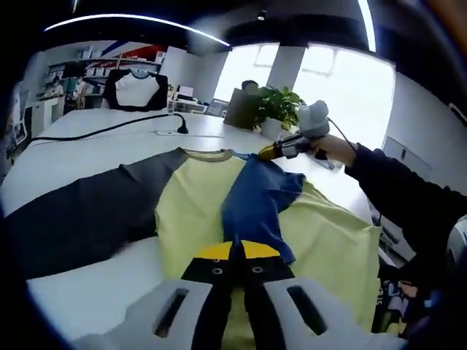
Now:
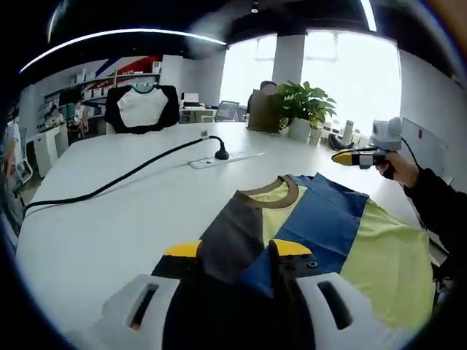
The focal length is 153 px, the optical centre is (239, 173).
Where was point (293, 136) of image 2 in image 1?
[264, 134]
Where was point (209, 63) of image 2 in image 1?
[210, 61]
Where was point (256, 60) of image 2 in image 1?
[255, 65]
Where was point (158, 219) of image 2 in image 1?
[119, 151]
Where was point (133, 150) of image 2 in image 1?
[120, 120]
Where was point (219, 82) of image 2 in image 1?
[215, 81]
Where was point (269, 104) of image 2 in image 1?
[246, 103]
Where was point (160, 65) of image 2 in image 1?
[163, 56]
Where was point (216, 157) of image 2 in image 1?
[178, 131]
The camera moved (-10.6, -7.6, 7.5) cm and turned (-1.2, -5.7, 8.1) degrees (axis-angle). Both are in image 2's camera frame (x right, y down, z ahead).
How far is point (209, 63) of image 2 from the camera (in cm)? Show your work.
Match in image 1: (210, 61)
Lens distortion: too large to triangulate
Estimated depth ≈ 385.4 cm
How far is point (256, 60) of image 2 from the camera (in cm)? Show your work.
Match in image 1: (255, 65)
Lens distortion: too large to triangulate
Estimated depth ≈ 274.2 cm
